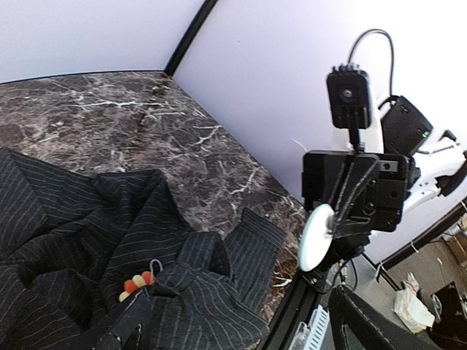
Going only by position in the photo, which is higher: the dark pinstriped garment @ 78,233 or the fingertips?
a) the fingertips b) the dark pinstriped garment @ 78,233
b)
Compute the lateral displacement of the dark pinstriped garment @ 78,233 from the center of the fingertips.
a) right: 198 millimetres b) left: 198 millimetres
b)
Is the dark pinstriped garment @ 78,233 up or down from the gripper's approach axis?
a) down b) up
a)
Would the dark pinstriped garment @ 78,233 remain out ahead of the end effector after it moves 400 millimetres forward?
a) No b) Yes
a)
